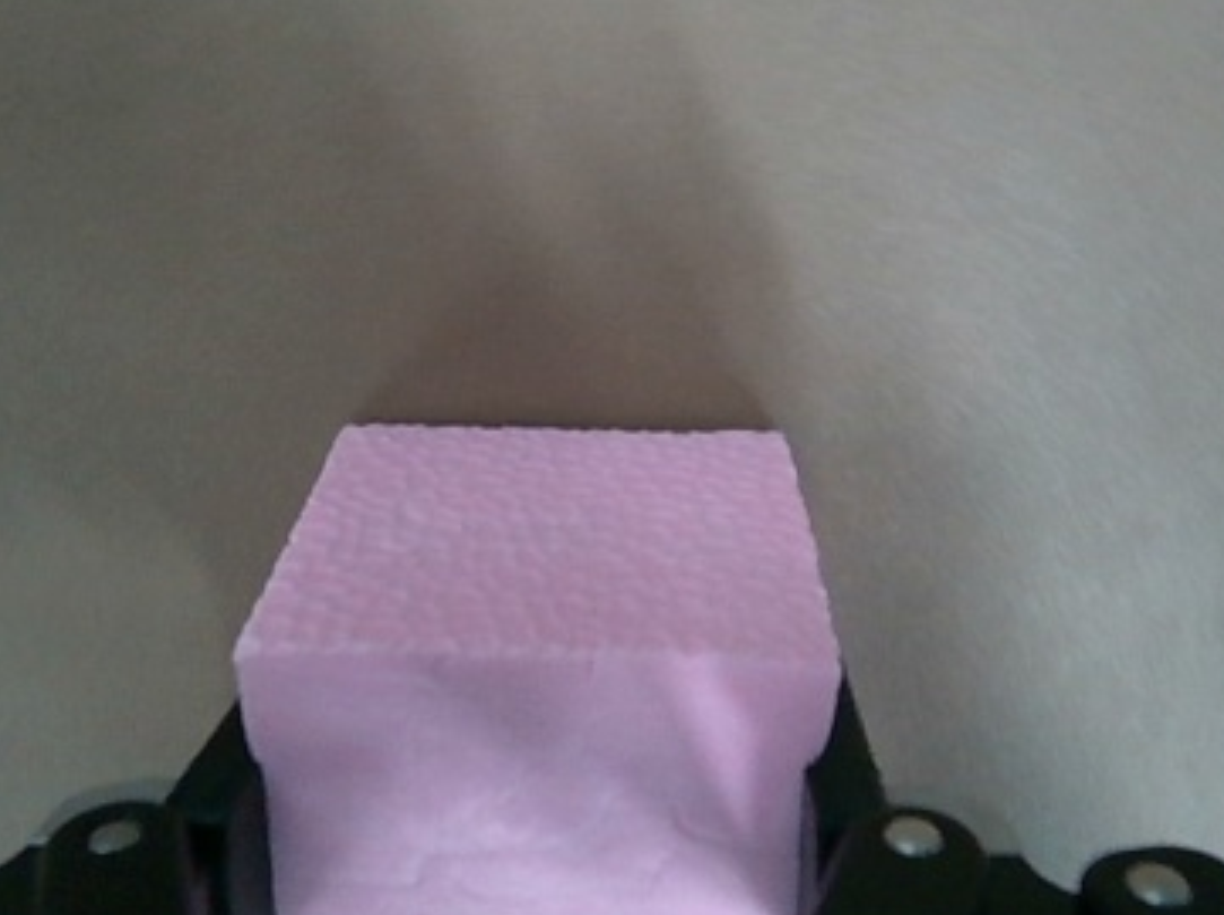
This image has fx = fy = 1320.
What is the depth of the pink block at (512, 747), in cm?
12.9
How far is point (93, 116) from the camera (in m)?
0.17
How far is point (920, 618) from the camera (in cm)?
18.9
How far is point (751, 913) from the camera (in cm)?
13.6
